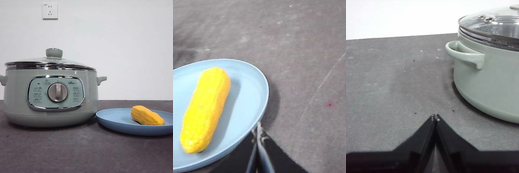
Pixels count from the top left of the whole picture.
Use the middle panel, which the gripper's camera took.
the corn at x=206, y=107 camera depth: 272 millimeters.
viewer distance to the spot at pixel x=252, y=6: 595 millimeters.
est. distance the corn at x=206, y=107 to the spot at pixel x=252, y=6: 393 millimeters.
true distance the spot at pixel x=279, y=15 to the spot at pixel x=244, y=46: 131 millimeters.
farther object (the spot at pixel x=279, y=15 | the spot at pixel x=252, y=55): The spot at pixel x=279, y=15.
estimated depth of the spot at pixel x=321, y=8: 505 millimeters.
